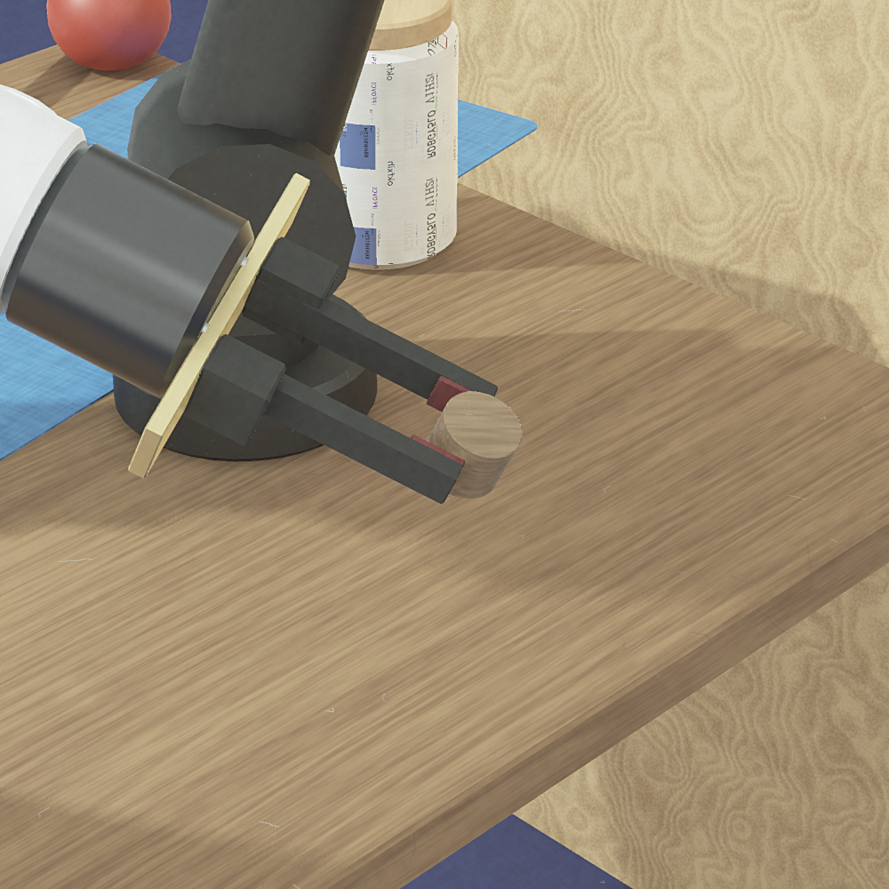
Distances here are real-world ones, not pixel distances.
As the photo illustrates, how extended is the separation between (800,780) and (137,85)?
2.423 ft

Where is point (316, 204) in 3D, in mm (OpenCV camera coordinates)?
(-59, -112, 1196)

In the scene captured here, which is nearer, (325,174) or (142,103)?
(325,174)

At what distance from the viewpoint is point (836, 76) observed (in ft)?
5.47

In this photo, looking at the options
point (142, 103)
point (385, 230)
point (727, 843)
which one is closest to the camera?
point (142, 103)

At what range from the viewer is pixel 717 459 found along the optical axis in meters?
1.26

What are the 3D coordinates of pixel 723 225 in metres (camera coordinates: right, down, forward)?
(0.194, -0.153, 1.787)

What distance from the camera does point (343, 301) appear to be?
1321 millimetres

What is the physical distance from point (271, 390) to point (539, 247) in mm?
675

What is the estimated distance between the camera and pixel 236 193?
1.19 metres

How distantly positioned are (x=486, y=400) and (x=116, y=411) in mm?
506

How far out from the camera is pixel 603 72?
181.4cm

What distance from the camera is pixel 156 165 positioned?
1.20 metres

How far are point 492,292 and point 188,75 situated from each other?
0.850ft

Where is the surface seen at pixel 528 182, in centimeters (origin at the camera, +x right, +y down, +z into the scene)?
(6.3, -19.5, 191.2)

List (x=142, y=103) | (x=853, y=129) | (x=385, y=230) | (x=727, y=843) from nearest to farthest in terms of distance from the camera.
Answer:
(x=142, y=103) → (x=385, y=230) → (x=853, y=129) → (x=727, y=843)

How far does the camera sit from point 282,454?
1252 mm

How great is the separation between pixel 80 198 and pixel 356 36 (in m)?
0.41

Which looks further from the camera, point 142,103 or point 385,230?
point 385,230

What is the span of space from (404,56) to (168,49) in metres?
2.37

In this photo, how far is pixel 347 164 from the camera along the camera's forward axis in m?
1.39

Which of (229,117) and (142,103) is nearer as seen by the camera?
(229,117)

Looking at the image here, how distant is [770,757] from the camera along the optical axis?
1.96 metres
